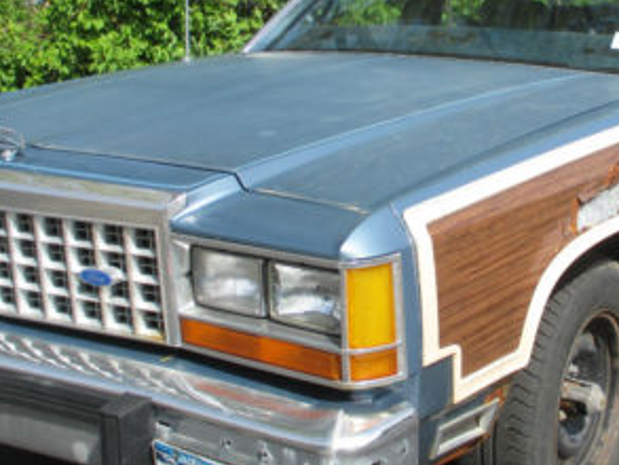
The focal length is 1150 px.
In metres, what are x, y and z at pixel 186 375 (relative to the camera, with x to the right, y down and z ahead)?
(-0.25, 0.30, 2.44)

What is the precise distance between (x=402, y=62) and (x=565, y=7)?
1.87 ft

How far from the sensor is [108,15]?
30.4 ft

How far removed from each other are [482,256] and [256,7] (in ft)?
24.5

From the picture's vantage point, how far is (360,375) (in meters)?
2.28

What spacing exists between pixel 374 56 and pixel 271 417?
1.92 meters

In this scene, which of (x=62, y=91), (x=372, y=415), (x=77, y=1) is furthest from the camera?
(x=77, y=1)

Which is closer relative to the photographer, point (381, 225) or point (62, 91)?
point (381, 225)

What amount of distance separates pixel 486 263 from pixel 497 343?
19 centimetres

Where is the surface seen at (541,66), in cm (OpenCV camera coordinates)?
(74, -53, 360)

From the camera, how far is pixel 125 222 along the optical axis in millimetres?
2494

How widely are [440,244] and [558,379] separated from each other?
1.98 feet

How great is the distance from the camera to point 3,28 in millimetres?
9427

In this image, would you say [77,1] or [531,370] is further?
[77,1]

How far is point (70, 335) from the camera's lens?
2700mm

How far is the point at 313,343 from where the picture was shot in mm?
2303

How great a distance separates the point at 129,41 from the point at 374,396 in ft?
24.3

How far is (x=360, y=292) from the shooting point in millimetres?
2240

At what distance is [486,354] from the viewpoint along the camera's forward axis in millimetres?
2492

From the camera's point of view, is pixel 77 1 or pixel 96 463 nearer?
pixel 96 463

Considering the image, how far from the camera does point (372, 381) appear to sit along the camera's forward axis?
7.49 ft

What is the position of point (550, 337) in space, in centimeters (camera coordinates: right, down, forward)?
(57, 25, 271)

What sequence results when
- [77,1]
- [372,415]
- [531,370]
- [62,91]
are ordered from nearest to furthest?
[372,415] < [531,370] < [62,91] < [77,1]
